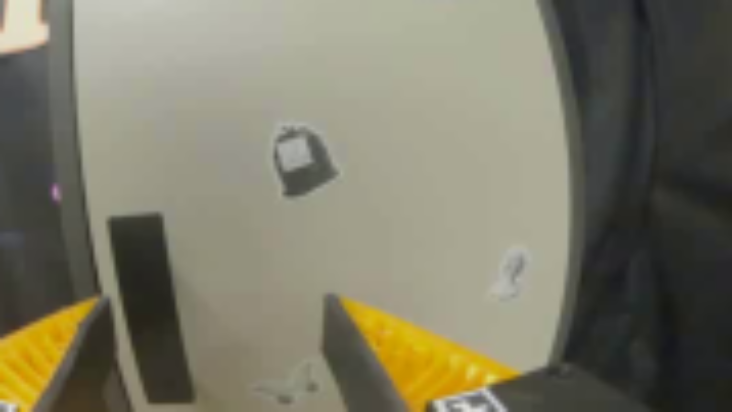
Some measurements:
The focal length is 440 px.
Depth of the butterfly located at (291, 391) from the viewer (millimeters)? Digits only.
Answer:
241
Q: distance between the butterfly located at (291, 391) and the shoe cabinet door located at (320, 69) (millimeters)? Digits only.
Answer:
212
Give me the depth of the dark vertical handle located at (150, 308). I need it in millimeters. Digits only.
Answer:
208
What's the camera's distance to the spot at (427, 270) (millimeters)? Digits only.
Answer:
260
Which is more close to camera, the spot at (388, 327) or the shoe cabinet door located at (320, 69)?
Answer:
spot at (388, 327)
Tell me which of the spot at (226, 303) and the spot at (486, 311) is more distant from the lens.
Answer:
spot at (486, 311)
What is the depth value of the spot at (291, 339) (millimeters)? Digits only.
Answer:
237
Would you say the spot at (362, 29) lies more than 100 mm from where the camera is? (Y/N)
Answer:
Y
